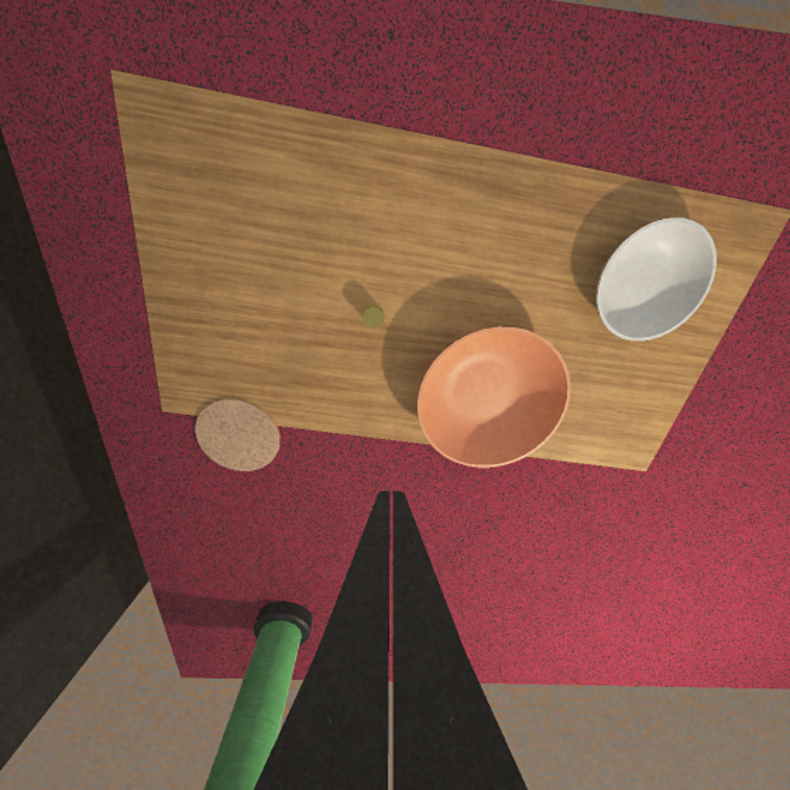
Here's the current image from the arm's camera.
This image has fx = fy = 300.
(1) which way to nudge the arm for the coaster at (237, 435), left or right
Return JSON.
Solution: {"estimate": "left"}
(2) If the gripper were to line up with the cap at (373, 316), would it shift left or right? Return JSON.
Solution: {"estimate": "left"}
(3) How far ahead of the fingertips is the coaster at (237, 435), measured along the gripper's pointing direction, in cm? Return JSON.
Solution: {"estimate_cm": 21.0}
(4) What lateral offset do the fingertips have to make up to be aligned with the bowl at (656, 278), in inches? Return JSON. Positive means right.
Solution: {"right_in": 10.4}
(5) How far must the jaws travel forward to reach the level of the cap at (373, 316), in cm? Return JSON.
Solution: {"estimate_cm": 20.3}
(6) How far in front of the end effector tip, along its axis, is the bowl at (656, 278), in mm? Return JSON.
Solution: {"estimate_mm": 226}
